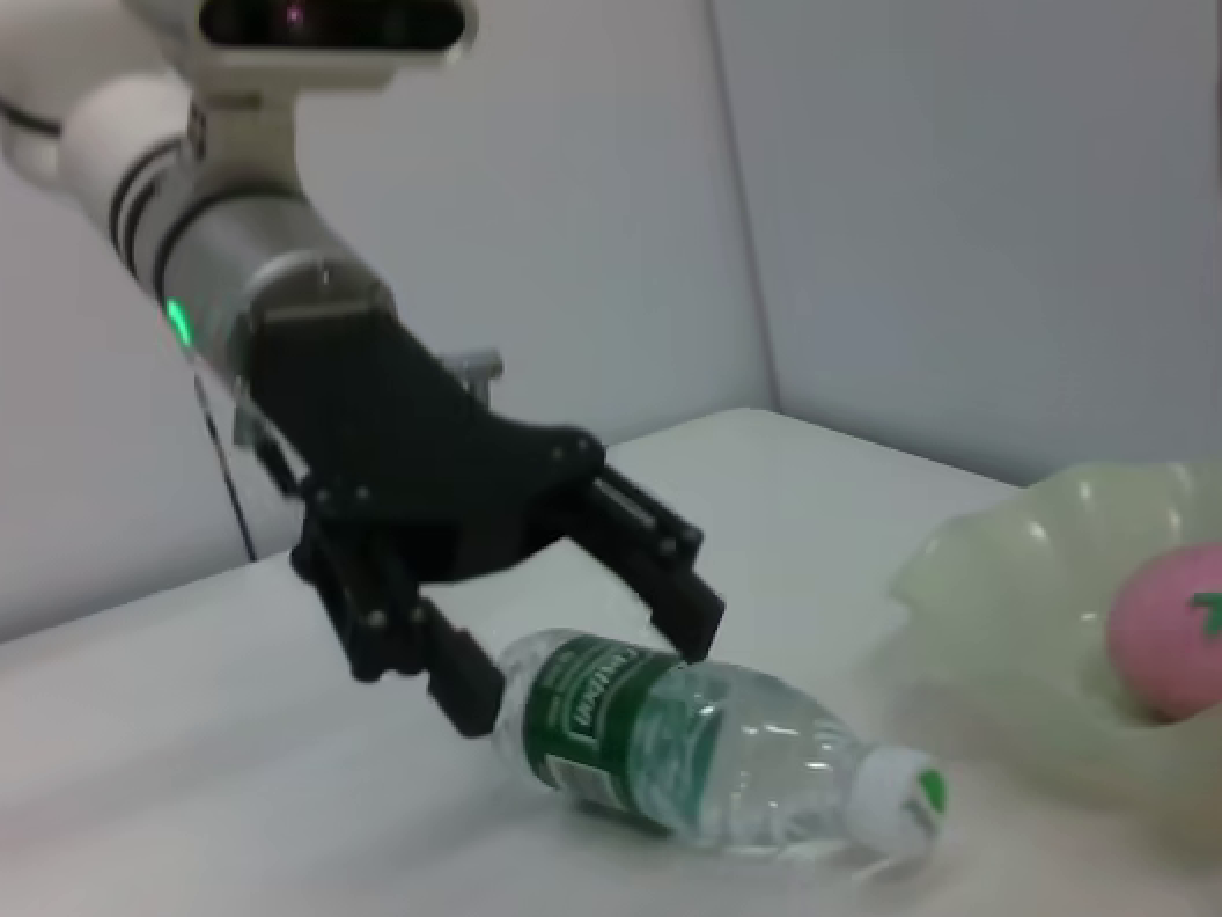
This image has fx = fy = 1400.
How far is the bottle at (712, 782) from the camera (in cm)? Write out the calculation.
True span ≈ 6.4 cm
Edges: (698, 849), (737, 666)
Span in the image = √((737 − 698)² + (849 − 666)²) = 187 px
Distance from the camera = focal length × true span / span in the image = 1400 × 6.4 / 187 = 47.9 cm
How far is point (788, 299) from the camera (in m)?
0.934
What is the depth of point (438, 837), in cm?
52.8
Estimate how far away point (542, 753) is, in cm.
50.4
